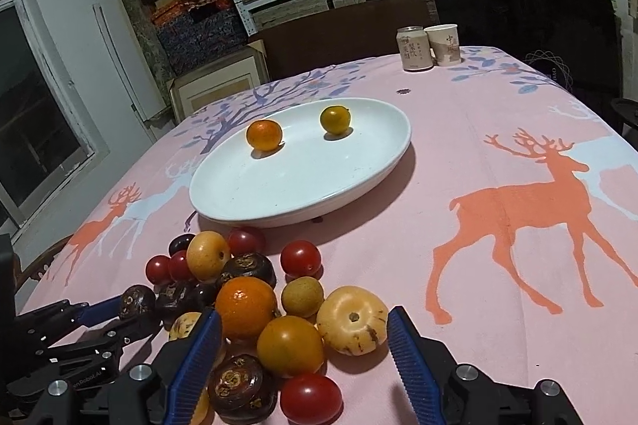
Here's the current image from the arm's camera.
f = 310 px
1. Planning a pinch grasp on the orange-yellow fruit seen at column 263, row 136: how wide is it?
47 millimeters
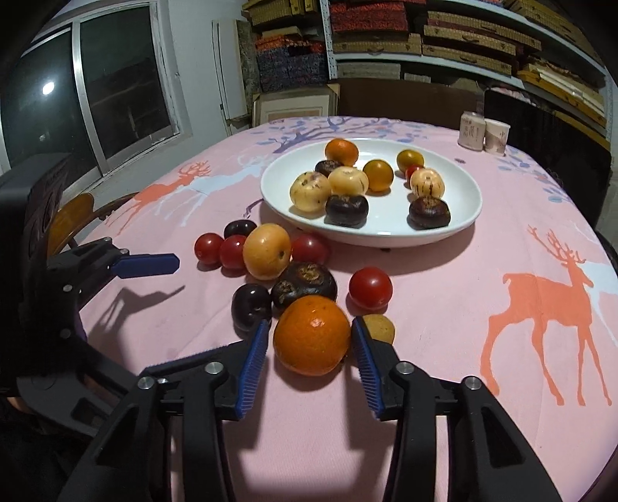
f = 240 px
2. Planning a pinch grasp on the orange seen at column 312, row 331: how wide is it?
39 millimeters
